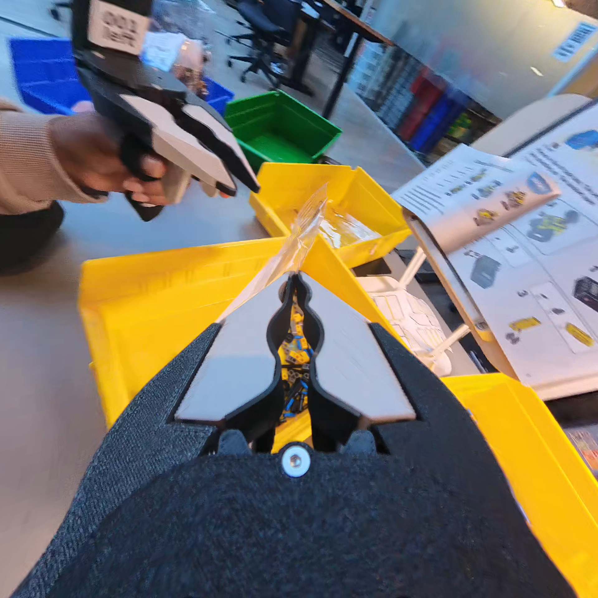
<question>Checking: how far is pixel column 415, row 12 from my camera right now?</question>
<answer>About 389.9 cm from the camera.</answer>
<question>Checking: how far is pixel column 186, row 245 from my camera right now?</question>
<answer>About 39.5 cm from the camera.</answer>
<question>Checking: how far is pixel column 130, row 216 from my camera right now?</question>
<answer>About 38.5 cm from the camera.</answer>
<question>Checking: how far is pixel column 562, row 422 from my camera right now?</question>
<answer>About 40.3 cm from the camera.</answer>
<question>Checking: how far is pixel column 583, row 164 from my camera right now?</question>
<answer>About 28.1 cm from the camera.</answer>
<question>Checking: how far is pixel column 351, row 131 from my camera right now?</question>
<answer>About 353.0 cm from the camera.</answer>
